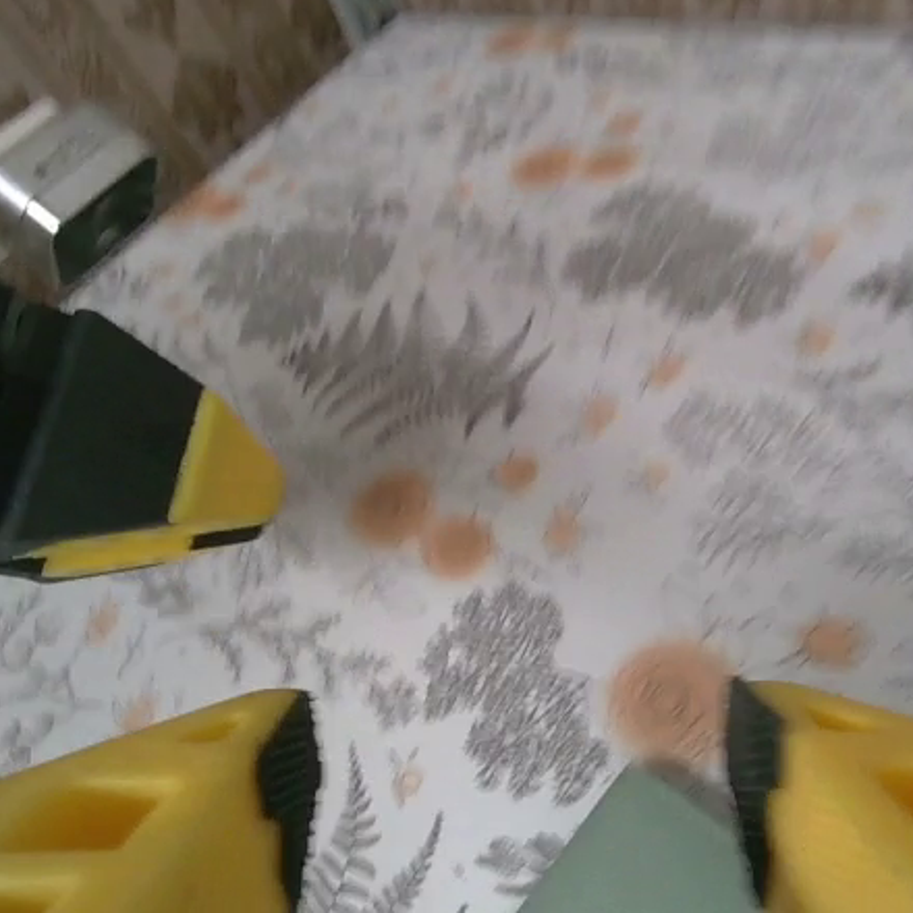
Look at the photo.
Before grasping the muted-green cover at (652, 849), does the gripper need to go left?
Nope.
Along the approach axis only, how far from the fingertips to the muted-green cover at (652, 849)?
3.4 in.
